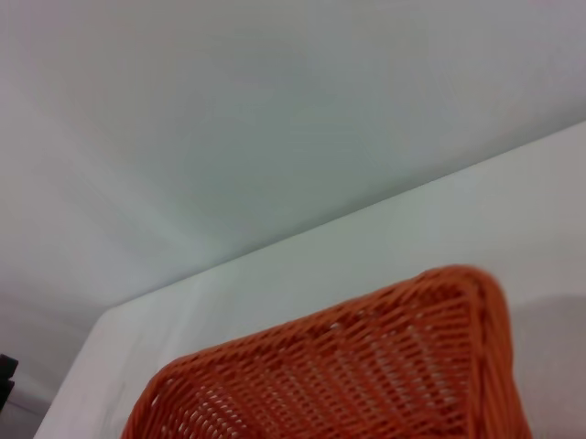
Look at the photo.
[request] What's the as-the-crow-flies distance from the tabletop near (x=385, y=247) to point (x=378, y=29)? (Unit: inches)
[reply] 7.1 inches
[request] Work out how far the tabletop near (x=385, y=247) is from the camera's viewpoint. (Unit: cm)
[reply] 48.4 centimeters
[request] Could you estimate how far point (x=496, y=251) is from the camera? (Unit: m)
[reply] 0.393 meters
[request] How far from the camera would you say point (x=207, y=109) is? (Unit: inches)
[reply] 19.6 inches
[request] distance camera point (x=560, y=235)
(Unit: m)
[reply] 0.365 meters
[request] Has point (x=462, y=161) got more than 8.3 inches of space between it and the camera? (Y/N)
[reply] Y
